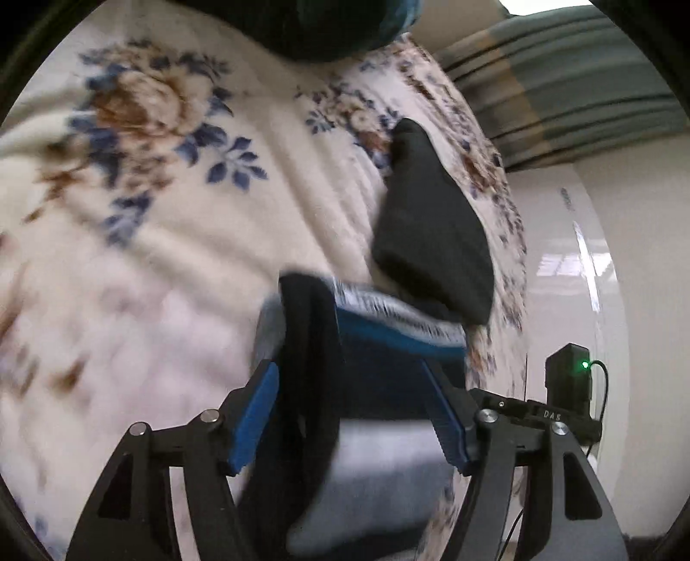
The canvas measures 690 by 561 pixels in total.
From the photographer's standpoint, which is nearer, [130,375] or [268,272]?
[130,375]

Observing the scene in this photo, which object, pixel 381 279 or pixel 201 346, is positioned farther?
pixel 381 279

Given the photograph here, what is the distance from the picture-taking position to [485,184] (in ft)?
2.109

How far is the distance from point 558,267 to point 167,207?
136.9 cm

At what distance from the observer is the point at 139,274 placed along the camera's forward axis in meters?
0.115

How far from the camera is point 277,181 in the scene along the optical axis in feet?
0.639

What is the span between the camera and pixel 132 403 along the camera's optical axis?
0.099 m

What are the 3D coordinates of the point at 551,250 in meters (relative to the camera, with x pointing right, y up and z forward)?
(0.985, 0.206, 0.992)

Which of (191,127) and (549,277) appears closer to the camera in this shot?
(191,127)

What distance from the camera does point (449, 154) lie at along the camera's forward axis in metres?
0.486

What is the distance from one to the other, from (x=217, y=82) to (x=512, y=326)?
0.766 meters

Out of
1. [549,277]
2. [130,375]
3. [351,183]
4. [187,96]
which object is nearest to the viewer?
[130,375]

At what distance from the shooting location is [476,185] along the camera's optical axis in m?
0.575

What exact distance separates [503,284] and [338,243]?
54.5 centimetres

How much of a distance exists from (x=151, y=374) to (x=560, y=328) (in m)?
1.273

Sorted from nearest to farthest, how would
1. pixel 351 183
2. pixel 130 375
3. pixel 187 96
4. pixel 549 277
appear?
pixel 130 375 → pixel 187 96 → pixel 351 183 → pixel 549 277

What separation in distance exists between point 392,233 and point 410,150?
138 millimetres

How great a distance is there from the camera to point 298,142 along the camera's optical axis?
0.216 meters

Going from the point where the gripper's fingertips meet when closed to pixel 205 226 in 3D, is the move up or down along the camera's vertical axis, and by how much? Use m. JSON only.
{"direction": "up", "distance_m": 0.078}

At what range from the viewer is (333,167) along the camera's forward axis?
0.803 feet

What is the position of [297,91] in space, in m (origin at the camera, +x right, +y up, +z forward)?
(-0.056, 0.221, 0.225)

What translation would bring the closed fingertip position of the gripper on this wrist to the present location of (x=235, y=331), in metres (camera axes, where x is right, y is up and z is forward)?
(-0.071, 0.011, 0.025)

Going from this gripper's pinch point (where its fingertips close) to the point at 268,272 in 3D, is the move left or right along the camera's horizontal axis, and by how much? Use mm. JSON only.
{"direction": "left", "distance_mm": 56}

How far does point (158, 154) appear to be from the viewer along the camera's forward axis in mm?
125

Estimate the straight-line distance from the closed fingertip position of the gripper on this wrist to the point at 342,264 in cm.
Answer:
12.2

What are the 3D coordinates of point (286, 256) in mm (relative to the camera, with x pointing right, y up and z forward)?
(-46, 28, 196)

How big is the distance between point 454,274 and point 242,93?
0.314m
